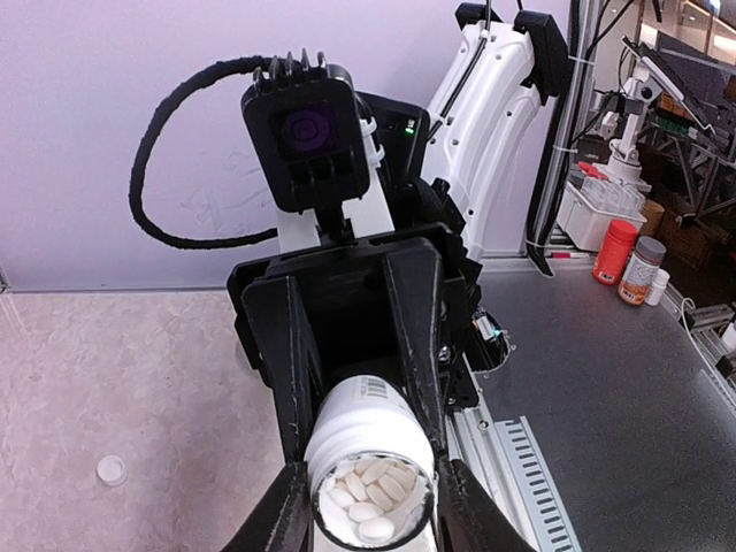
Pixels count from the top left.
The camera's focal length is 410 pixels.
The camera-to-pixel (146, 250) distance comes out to 600 mm.
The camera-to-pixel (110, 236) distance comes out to 575 mm.
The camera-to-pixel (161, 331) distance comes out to 483 mm.
